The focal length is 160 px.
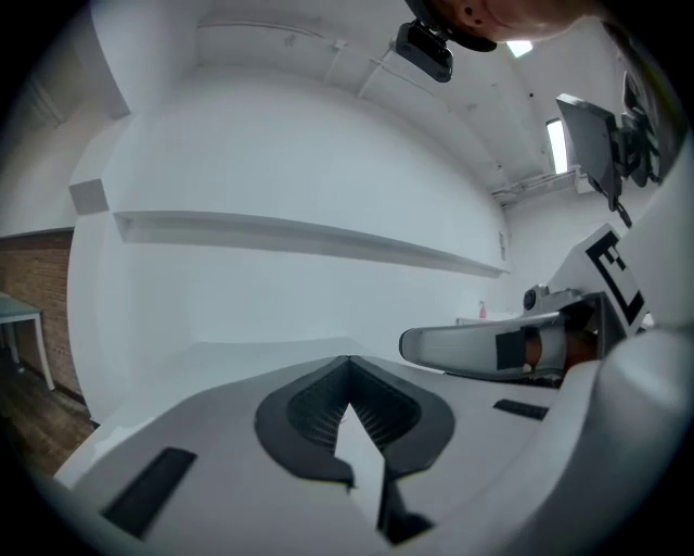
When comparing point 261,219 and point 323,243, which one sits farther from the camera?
point 323,243

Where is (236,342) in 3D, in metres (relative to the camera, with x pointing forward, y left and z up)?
(0.858, 0.685, -0.395)

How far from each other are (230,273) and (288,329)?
516 mm

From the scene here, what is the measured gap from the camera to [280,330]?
0.993 m

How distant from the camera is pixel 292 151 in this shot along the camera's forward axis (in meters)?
0.905

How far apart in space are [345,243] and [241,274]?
2.456ft

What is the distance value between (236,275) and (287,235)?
41.5 centimetres

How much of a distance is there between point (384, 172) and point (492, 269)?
2.748m

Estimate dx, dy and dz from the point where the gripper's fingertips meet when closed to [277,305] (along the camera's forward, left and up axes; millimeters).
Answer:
(884, 464, -121)

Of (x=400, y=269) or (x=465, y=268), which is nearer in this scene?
(x=400, y=269)

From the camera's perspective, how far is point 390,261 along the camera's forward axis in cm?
140.6

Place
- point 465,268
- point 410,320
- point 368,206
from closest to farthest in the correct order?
point 368,206
point 410,320
point 465,268

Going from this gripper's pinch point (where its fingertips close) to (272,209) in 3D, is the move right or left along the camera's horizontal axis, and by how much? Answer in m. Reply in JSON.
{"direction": "left", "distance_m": 0.444}

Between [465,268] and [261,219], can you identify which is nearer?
[261,219]

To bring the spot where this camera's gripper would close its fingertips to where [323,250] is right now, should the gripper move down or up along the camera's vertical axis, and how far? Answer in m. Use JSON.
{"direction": "up", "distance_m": 0.254}

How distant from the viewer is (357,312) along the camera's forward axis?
1.246m

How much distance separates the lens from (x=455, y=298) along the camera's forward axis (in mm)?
1873

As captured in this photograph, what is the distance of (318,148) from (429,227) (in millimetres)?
1197

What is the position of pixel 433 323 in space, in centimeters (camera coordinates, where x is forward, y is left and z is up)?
(165.2, -93.4, -49.1)

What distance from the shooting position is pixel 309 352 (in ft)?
2.841

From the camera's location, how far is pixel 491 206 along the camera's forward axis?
248.8 cm

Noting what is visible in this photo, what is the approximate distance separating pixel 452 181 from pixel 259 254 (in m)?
2.398

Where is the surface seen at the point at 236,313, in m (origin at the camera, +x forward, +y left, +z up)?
(0.884, 0.684, -0.214)

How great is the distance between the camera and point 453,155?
1910 mm

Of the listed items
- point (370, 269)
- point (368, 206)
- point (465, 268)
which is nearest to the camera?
point (368, 206)

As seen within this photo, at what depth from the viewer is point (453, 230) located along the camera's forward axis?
1.671 meters

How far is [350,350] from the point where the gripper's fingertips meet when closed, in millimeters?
909
